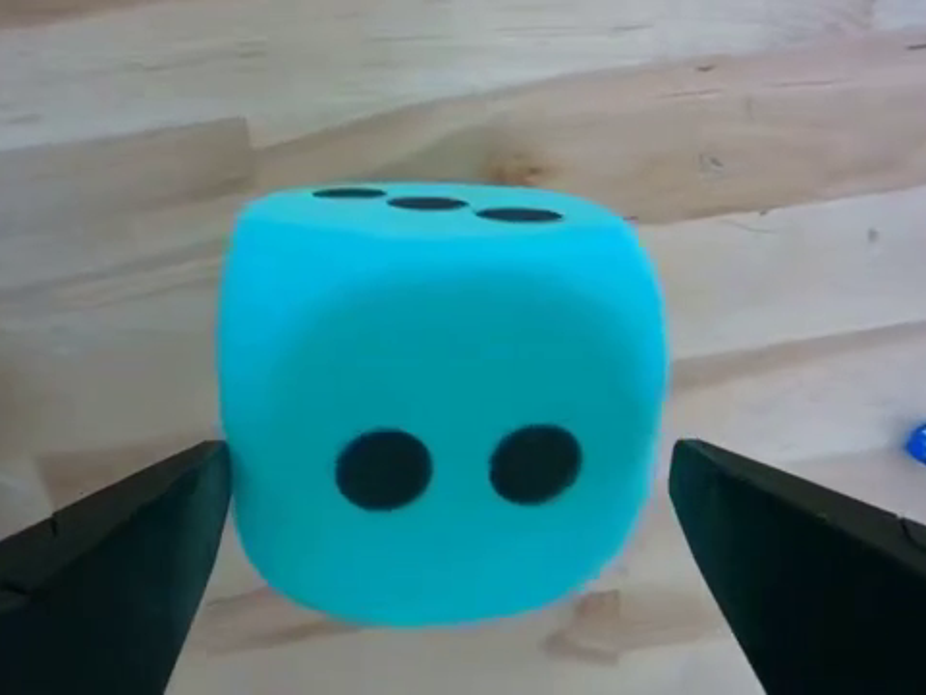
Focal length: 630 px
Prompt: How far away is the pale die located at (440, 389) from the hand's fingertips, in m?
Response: 0.021 m from the fingertips.

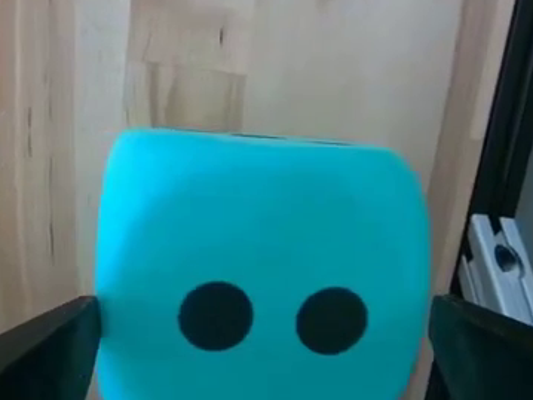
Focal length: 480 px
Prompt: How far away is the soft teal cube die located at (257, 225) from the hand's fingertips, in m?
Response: 0.022 m from the fingertips.

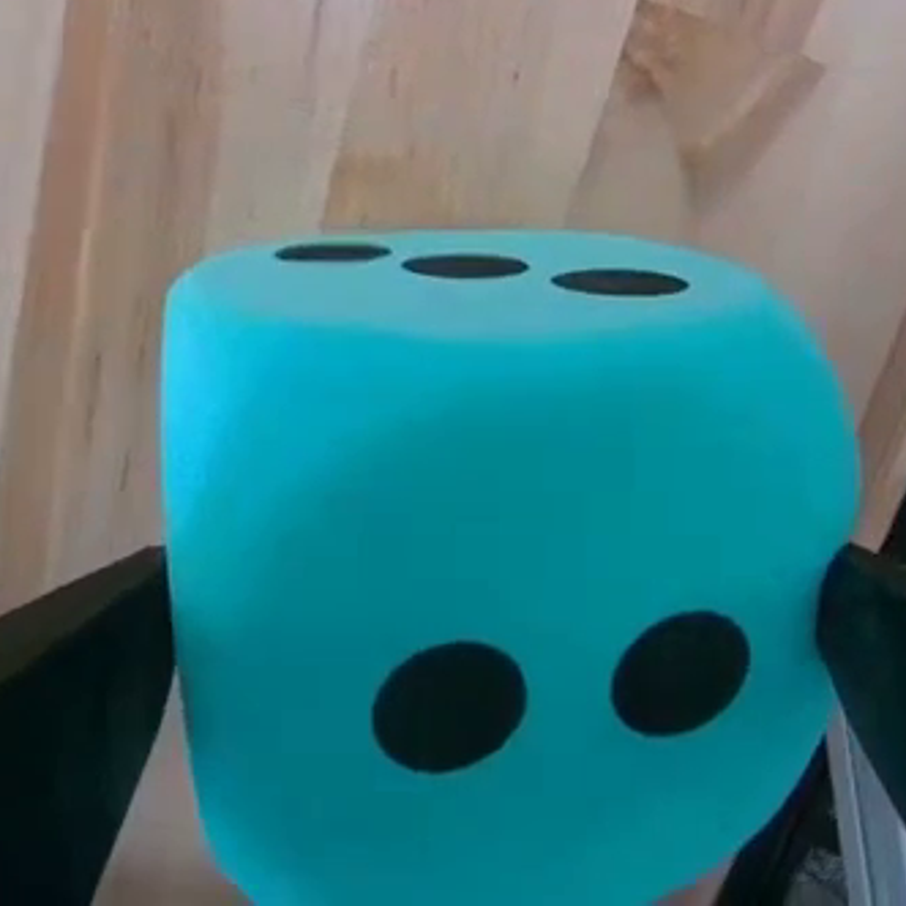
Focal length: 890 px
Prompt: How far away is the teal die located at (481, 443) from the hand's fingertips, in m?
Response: 0.034 m from the fingertips.

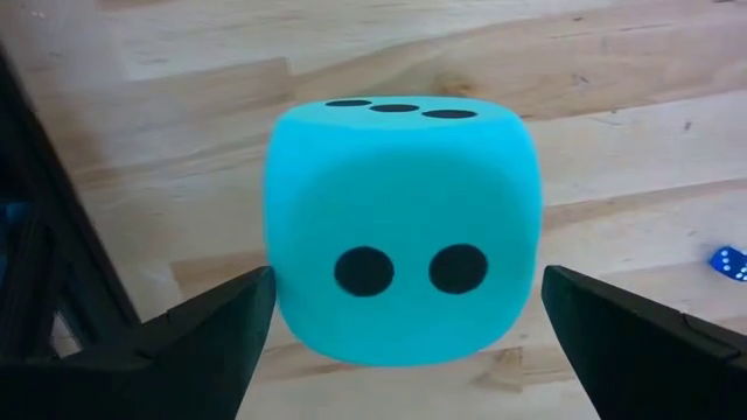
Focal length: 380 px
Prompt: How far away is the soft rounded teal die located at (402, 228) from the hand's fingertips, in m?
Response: 0.023 m from the fingertips.

